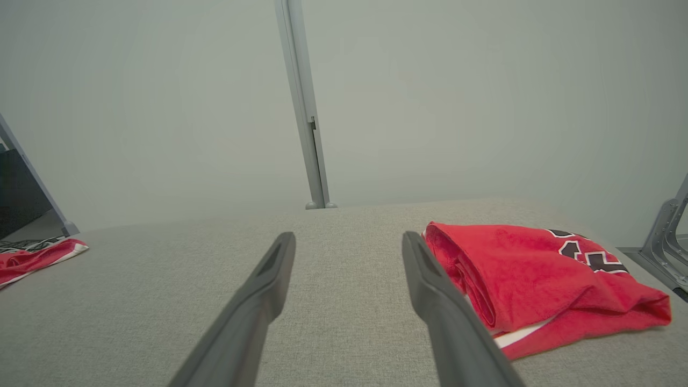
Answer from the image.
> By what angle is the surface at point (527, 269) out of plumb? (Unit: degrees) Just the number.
66
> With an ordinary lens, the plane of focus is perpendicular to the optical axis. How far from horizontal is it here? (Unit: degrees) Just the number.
67
